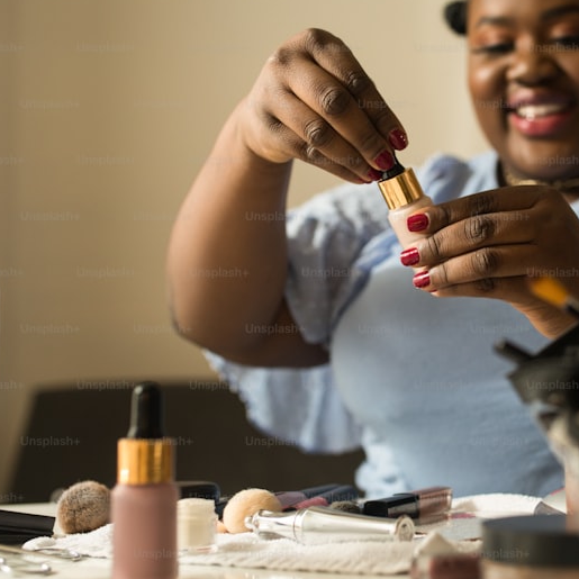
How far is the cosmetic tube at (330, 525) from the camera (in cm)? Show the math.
Edge pixels: (245, 525), (415, 526)
Physical span ~ 9.0 cm
Span in pixels = sqrt((415 - 245)**2 + (526 - 525)**2) = 170 px
Focal length ~ 1030 px
Distance = focal length * physical span / span in pixels = 1030 * 9.0 / 170 = 54.5 cm
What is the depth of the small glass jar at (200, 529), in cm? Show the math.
Edge pixels: (195, 497), (195, 553)
Physical span ~ 2.9 cm
Span in pixels = 553 - 497 = 56 px
Distance = focal length * physical span / span in pixels = 1030 * 2.9 / 56 = 53.3 cm
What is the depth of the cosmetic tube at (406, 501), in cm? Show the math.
Edge pixels: (360, 512), (452, 496)
Physical span ~ 5.5 cm
Span in pixels = sqrt((452 - 360)**2 + (512 - 496)**2) = 93 px
Distance = focal length * physical span / span in pixels = 1030 * 5.5 / 93 = 60.9 cm
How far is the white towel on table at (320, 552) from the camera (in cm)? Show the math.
Edge pixels: (25, 546), (548, 504)
Physical span ~ 25.8 cm
Span in pixels = sqrt((548 - 25)**2 + (546 - 504)**2) = 525 px
Distance = focal length * physical span / span in pixels = 1030 * 25.8 / 525 = 50.6 cm
